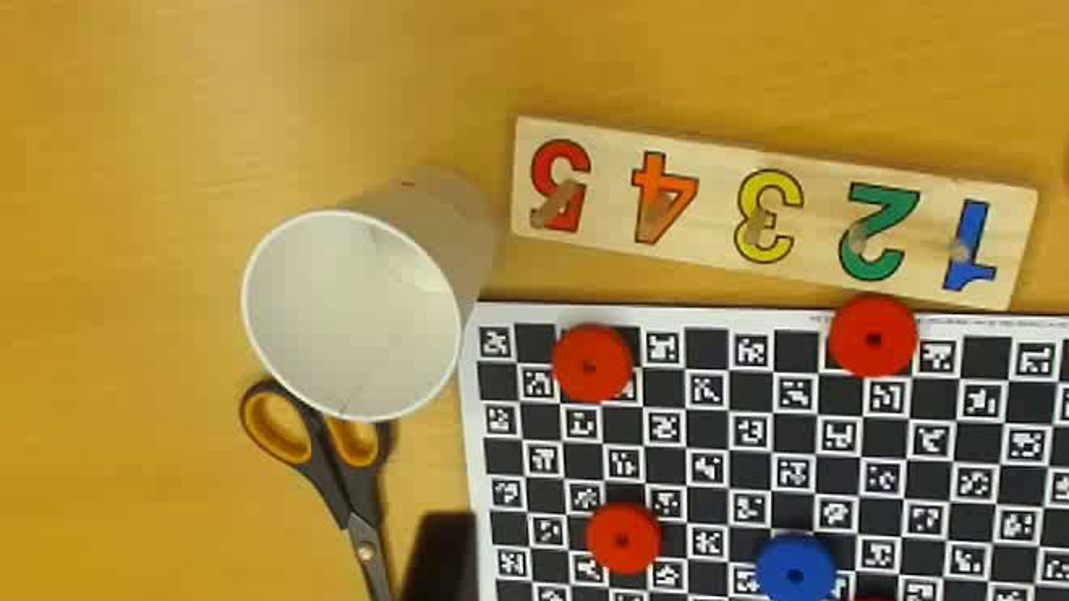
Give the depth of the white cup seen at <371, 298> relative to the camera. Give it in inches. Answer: Roughly 20.7 in.
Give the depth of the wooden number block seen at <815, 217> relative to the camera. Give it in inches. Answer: Roughly 19.5 in.
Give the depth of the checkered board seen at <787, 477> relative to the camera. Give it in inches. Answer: Roughly 21.8 in.
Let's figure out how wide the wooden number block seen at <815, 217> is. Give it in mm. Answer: I'd say 53 mm.
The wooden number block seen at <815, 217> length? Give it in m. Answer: I'd guess 0.216 m.
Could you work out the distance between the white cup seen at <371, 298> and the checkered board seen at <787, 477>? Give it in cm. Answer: Estimated: 20.7 cm.
